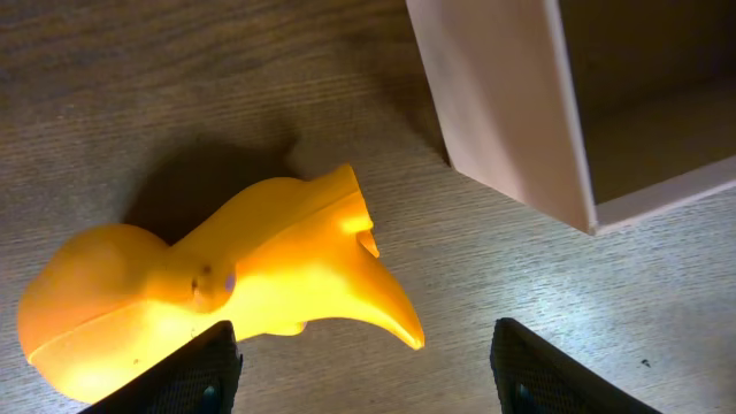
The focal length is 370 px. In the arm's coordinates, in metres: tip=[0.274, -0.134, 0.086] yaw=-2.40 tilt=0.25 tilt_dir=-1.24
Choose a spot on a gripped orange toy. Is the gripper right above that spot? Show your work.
Gripped orange toy: at (274, 268)
Where the gripper would land: (355, 276)
Gap right in the picture ≈ -0.029 m
Gap up in the picture ≈ 0.004 m
Picture right, in the arm's axes = (cos(yaw), sin(yaw)) = (cos(-2.40), sin(-2.40)) = (-0.737, -0.675)
Picture up, in the arm's axes = (-sin(yaw), cos(yaw)) = (0.675, -0.737)
Move = gap right * picture right + gap up * picture up = -0.029 * (-0.737, -0.675) + 0.004 * (0.675, -0.737) = (0.024, 0.017) m
Goal = tip + move = (0.274, -0.134) + (0.024, 0.017) = (0.298, -0.117) m
Length of the move = sqrt(0.024^2 + 0.017^2) = 0.029 m
Lined up (within 0.02 m)? 0.029 >= 0.02, so no
